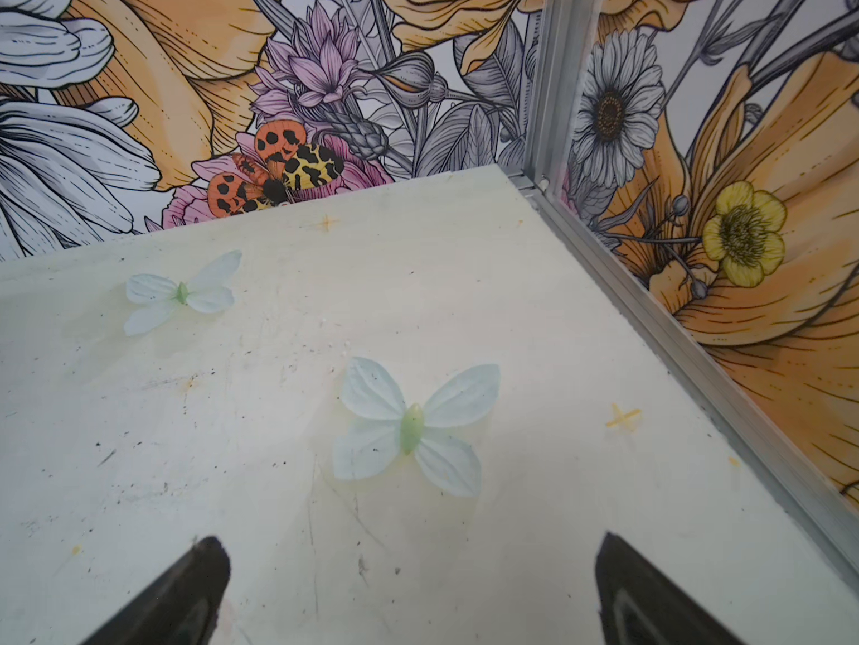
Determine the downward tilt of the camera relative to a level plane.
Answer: ~46°
